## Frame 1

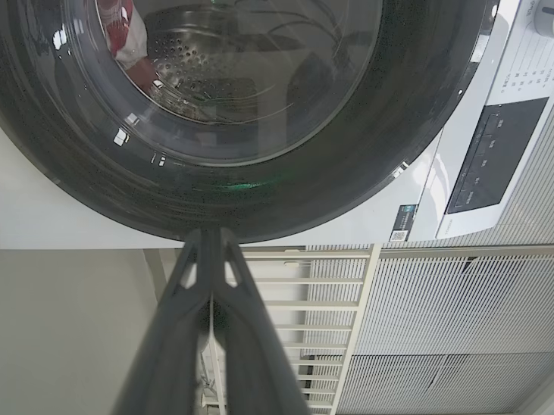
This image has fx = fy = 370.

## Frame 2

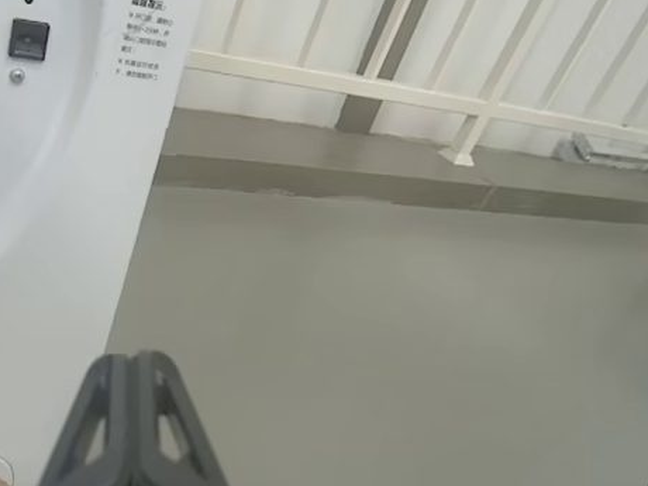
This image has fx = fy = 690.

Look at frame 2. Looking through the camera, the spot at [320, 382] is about 1032 mm away.
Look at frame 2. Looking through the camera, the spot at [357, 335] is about 1167 mm away.
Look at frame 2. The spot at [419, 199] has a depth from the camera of 1725 mm.
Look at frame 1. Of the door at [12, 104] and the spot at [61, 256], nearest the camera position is the door at [12, 104].
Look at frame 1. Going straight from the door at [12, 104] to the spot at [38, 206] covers 197 mm.
